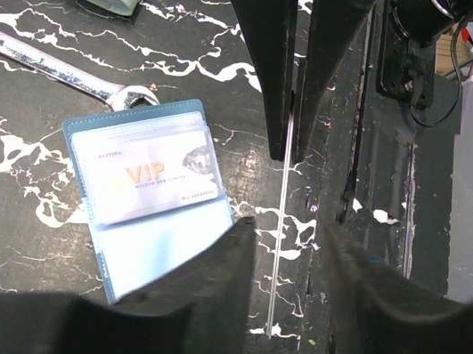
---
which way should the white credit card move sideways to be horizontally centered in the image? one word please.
Right.
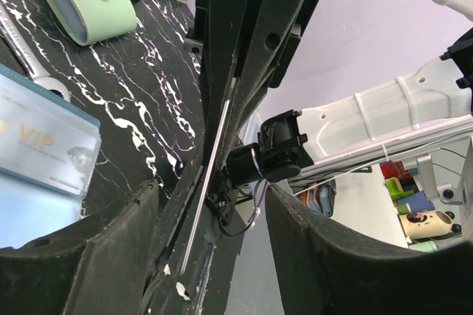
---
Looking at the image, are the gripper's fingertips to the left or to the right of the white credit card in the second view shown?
Right.
